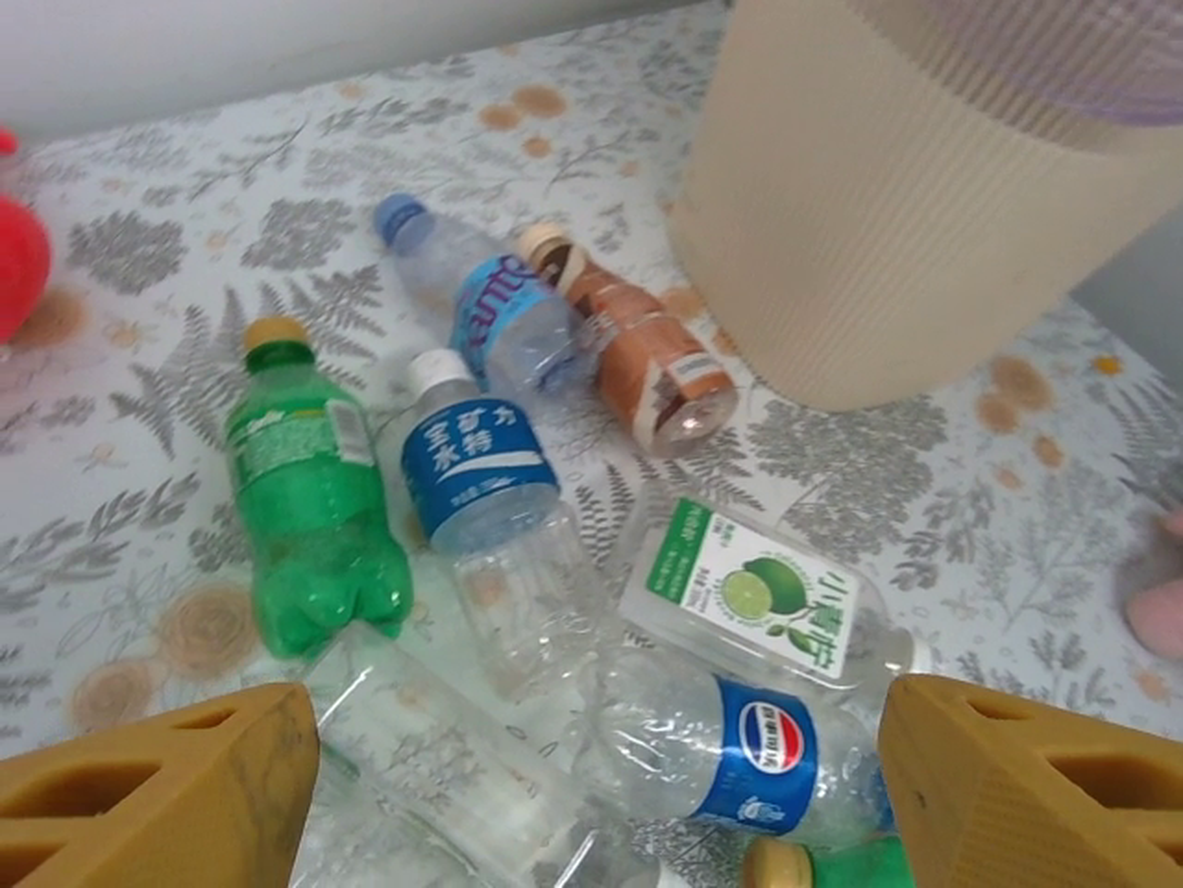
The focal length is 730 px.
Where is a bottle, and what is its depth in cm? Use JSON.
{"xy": [329, 565], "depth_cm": 28.3}
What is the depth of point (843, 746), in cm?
28.8
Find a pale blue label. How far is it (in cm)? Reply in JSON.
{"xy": [503, 287], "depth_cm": 34.9}
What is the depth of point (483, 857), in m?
0.243
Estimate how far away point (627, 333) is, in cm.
37.0
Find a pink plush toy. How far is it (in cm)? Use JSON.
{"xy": [1152, 609], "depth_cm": 39.7}
